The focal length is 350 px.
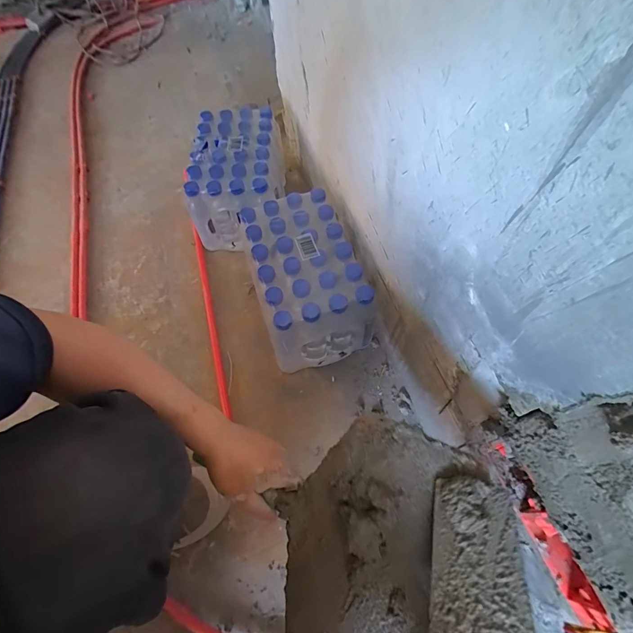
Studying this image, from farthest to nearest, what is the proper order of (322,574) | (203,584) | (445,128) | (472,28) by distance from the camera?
(203,584), (322,574), (445,128), (472,28)

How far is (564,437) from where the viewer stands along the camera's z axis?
12.24 inches

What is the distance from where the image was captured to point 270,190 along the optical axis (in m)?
0.778

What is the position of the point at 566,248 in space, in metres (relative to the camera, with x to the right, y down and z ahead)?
(0.175, -0.048, 0.249)

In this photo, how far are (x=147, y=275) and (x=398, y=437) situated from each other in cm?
75.5

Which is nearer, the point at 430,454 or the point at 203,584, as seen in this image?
the point at 430,454

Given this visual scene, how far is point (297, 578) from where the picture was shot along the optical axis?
1.271 ft

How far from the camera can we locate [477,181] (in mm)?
314

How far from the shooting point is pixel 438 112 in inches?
13.28

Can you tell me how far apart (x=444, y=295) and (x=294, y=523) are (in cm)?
31.8

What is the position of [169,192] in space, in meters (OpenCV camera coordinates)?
(-0.418, -0.351, 1.004)

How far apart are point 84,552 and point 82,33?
6.683 ft

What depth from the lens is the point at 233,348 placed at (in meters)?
0.771

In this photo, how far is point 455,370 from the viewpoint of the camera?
0.473 m

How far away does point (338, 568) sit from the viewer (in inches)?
14.79

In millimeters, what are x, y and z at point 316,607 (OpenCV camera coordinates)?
(0, 311, 379)

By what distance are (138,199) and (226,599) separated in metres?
0.997

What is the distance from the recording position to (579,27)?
0.195m

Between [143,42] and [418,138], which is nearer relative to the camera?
[418,138]

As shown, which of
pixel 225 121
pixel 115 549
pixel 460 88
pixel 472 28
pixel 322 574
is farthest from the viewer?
pixel 225 121

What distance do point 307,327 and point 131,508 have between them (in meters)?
0.411

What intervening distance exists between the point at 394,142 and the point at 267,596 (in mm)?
694

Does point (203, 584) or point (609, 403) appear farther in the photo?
point (203, 584)
